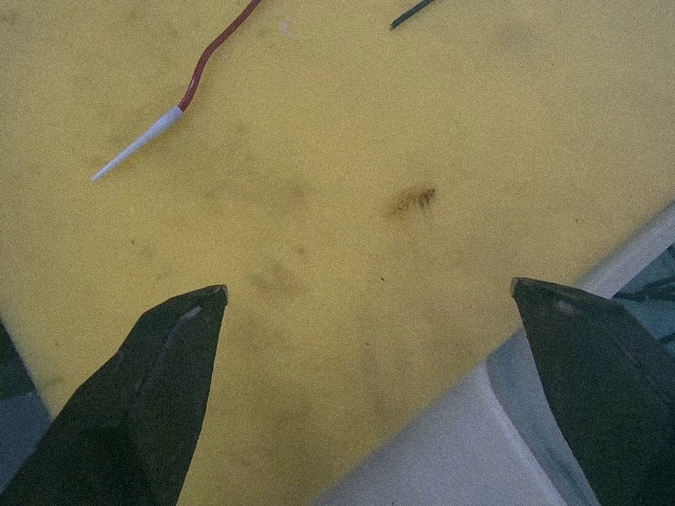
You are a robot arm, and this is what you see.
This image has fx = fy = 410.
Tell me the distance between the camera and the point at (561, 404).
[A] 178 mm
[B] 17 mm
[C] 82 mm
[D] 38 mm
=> C
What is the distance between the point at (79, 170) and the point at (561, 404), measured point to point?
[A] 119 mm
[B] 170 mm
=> B
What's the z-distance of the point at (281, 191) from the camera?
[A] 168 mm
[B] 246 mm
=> A
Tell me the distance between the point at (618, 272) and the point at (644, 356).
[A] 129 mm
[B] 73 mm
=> A
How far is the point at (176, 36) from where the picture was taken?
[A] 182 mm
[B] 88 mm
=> A
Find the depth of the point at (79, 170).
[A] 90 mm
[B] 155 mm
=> B
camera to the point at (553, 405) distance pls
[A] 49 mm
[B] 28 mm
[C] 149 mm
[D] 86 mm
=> D
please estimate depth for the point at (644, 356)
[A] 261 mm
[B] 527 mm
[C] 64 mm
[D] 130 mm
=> C
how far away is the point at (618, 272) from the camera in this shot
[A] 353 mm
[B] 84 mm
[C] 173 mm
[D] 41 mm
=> C
